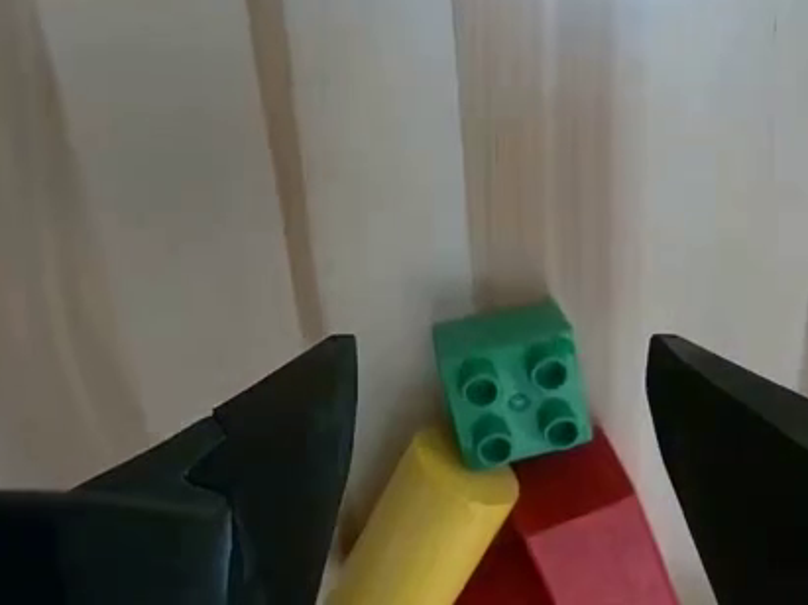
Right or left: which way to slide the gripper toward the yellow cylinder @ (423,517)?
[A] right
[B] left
B
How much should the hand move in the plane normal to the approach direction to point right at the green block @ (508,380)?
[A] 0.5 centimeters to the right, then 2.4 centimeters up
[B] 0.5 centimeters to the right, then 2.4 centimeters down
B
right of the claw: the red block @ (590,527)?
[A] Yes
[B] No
A
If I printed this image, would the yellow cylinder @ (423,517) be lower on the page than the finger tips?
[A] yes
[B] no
A
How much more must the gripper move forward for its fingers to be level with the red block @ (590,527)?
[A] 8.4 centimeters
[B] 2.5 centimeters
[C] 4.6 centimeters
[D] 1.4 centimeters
B
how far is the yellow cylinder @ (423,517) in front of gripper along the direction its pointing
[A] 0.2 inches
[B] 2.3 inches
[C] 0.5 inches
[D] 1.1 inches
D
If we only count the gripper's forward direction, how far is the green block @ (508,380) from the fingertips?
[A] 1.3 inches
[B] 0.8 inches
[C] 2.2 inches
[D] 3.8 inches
A
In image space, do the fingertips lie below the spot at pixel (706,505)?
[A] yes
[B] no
B
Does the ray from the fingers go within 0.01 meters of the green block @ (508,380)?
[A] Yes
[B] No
B
